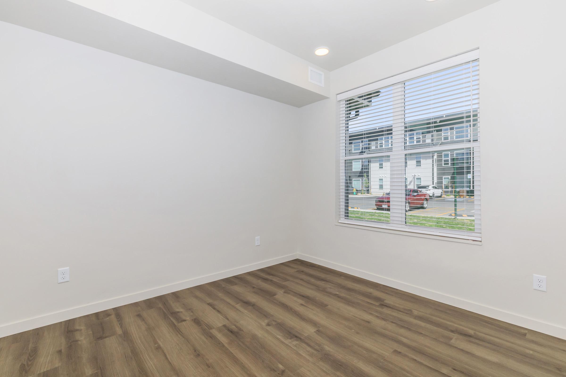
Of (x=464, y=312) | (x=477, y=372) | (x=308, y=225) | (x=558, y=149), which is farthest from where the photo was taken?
(x=308, y=225)

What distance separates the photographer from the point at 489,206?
7.70ft

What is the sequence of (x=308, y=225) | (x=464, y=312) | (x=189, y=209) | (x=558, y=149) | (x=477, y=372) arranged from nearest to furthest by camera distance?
1. (x=477, y=372)
2. (x=558, y=149)
3. (x=464, y=312)
4. (x=189, y=209)
5. (x=308, y=225)

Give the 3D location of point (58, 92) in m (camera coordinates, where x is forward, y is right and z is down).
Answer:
(2.30, -1.89, -0.81)

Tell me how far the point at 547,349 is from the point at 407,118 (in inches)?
88.0

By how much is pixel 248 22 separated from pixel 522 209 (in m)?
2.89

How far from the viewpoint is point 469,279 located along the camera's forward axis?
2467 millimetres

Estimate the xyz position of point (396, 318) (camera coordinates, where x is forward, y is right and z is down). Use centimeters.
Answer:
(231, 96, 111)

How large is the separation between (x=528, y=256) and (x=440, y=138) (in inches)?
48.7

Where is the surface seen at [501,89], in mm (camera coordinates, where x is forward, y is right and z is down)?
(2289, 1841, -833)

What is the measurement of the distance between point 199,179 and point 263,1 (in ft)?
6.18

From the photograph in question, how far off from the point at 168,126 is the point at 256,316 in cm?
211

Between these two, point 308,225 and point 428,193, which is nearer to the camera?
point 428,193

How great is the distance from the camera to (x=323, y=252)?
3834 mm

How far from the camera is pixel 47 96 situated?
2.25 m

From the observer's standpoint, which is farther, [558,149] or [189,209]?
[189,209]

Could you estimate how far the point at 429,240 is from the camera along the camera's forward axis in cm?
275

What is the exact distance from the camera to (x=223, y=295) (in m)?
2.80

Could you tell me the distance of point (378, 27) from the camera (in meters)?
2.67

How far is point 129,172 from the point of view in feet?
8.68

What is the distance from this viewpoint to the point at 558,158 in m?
2.03

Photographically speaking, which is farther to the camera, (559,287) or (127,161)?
(127,161)

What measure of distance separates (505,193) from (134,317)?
3321 mm
